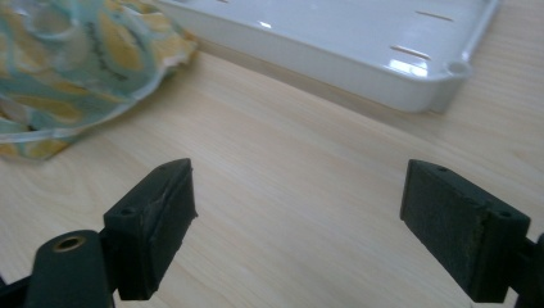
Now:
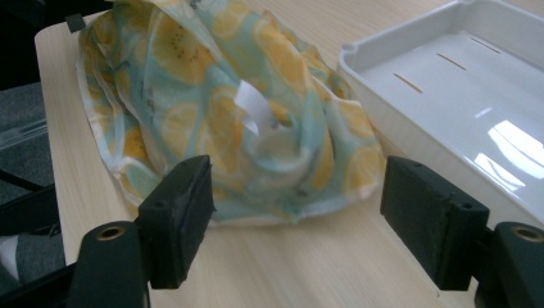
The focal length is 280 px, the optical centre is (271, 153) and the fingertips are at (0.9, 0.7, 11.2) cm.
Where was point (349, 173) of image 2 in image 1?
[154, 53]
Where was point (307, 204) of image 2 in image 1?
[135, 89]
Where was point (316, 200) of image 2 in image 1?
[143, 85]
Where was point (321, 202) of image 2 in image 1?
[147, 85]
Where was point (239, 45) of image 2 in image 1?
out of view
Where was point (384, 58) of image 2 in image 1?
out of view
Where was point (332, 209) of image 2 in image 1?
[157, 87]
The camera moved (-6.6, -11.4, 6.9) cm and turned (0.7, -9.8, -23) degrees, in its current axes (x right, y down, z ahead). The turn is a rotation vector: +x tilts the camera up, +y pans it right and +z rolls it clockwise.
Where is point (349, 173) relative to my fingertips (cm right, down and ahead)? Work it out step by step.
Same point in image 1: (154, 53)
Lens distortion: small
Without the rotation = (154, 53) rotated by (-0.7, 9.8, 23) degrees = (251, 34)
Disparity in y = 34 − 173 = -139 px
Pixels from centre = 34 − 153 = -119 px
Depth = (focal length × move down − pixels from centre × move ahead) ÷ disparity = (280 × (-11.4) − (-119) × 6.9) ÷ (-139) = (-3192 − (-821.1)) ÷ (-139) = -2370.9 ÷ (-139) = 17.1 cm
Right of the camera = (x − centre x) × depth ÷ focal length = (349 − 271) × 17.1 ÷ 280 = 4.8 cm
Down from the camera = (y − centre y) × depth ÷ focal length = (173 − 153) × 17.1 ÷ 280 = 1.2 cm
From the fingertips = (right, down, depth) − fingertips = (4.8, 1.2, 17.1) − (0.9, 0.7, 11.2) = (3.9, 0.5, 5.9) cm
Would closing now pinch that exact spot? no
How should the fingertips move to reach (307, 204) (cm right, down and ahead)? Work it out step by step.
Same point in image 1: (135, 89)
Lens distortion: small
Without the rotation = (135, 89) rotated by (-0.7, 9.8, 23) degrees = (221, 60)
Disparity in y = 60 − 204 = -144 px
Pixels from centre = 60 − 153 = -93 px
Depth = (focal length × move down − pixels from centre × move ahead) ÷ disparity = (280 × (-11.4) − (-93) × 6.9) ÷ (-144) = (-3192 − (-641.7)) ÷ (-144) = -2550.3 ÷ (-144) = 17.7 cm
Right of the camera = (x − centre x) × depth ÷ focal length = (307 − 271) × 17.7 ÷ 280 = 2.3 cm
Down from the camera = (y − centre y) × depth ÷ focal length = (204 − 153) × 17.7 ÷ 280 = 3.2 cm
From the fingertips = (right, down, depth) − fingertips = (2.3, 3.2, 17.7) − (0.9, 0.7, 11.2) = (1.4, 2.5, 6.5) cm
Would closing now pinch that exact spot? no
